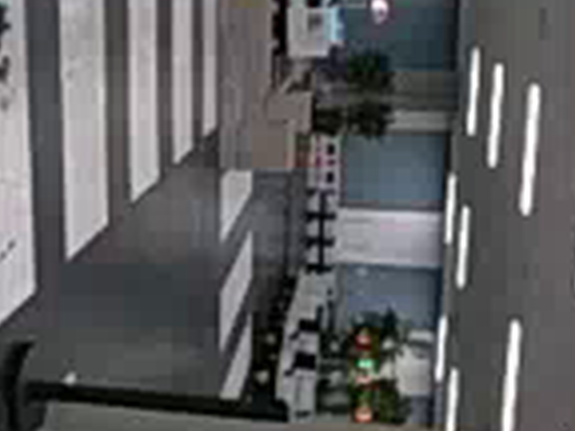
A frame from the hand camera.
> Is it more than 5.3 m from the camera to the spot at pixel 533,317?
yes
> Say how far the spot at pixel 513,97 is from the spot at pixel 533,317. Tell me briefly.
~2.67 m
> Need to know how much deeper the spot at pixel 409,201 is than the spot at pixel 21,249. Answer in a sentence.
That's about 10.48 m.
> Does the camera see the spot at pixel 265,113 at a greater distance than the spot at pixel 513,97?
no
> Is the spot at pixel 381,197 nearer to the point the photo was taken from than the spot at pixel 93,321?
no
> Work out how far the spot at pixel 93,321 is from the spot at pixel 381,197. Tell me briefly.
About 9.91 m, straight-line.
